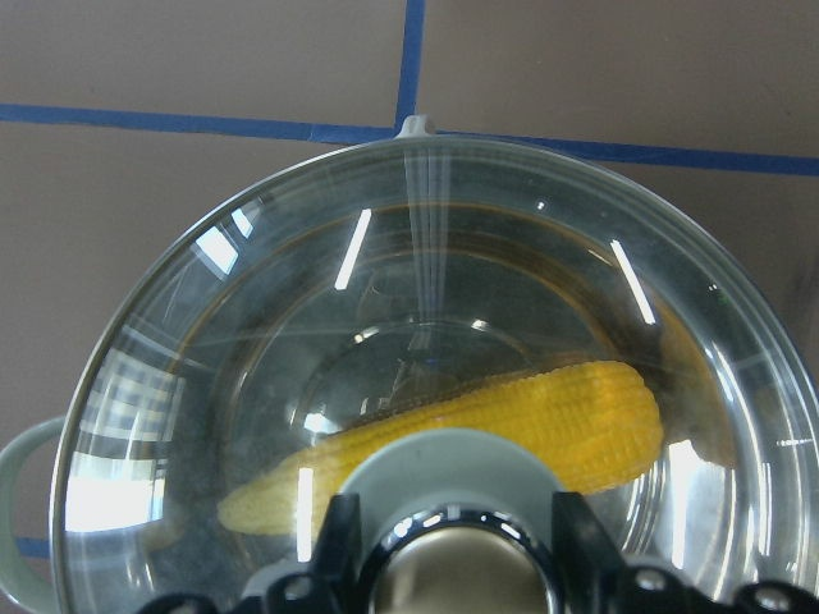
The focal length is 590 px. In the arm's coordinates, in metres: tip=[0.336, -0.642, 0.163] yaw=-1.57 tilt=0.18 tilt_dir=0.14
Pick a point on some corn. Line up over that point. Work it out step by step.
Corn: pixel (586, 416)
Going straight down, the gripper lands at: (457, 525)
Gap right in the picture: about 0.052 m
Gap up in the picture: about 0.023 m
Picture right, in the arm's axes = (cos(yaw), sin(yaw)) = (cos(-1.57), sin(-1.57)) = (0.001, -1.000)
Picture up, in the arm's axes = (-sin(yaw), cos(yaw)) = (1.000, 0.001)
Move = gap right * picture right + gap up * picture up = 0.052 * (0.001, -1.000) + 0.023 * (1.000, 0.001) = (0.023, -0.052) m
New position = tip + move = (0.336, -0.642) + (0.023, -0.052) = (0.359, -0.694) m
Distance to move = sqrt(0.023^2 + (-0.052)^2) = 0.057 m
Lined up before moving (within 0.02 m)? 0.057 >= 0.02, so no
